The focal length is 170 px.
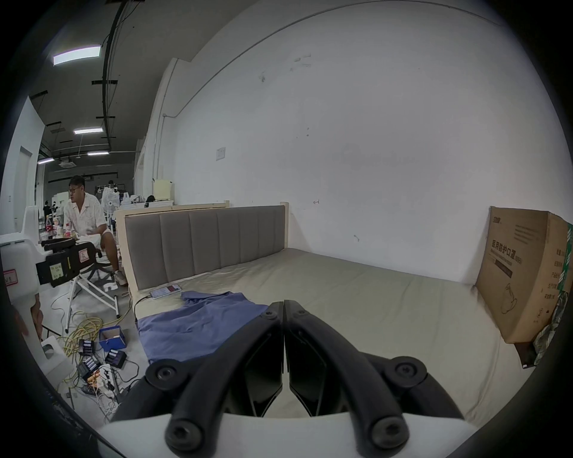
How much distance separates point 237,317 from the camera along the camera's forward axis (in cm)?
50.1

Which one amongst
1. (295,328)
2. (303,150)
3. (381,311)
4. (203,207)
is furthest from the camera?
(203,207)

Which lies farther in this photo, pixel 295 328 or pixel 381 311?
pixel 381 311

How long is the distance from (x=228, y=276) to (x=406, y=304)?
0.867 m

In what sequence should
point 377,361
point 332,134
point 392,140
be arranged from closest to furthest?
point 377,361, point 392,140, point 332,134

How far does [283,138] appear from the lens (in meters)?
1.357

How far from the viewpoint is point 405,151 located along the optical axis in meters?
0.805

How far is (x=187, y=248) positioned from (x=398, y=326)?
0.982 m

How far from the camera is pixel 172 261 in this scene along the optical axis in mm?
705

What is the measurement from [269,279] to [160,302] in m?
0.528

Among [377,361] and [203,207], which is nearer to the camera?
[377,361]

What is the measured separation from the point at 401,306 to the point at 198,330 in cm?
76.8

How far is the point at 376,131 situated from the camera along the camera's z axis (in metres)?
0.890

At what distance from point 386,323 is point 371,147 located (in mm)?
1009

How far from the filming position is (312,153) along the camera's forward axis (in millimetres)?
1208

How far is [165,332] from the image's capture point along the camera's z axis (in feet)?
1.204

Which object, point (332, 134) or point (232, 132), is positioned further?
point (232, 132)

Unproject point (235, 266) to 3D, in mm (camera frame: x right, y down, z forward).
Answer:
(-309, 223, 982)

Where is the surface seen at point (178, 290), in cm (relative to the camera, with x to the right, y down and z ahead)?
(-49.3, 27.8, 64.2)

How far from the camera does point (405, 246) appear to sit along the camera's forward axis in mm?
891

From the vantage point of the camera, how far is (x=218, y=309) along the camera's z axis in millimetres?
528

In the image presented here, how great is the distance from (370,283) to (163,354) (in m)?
0.907

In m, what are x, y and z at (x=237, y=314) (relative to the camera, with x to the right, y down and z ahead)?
(-0.167, 0.288, 0.517)
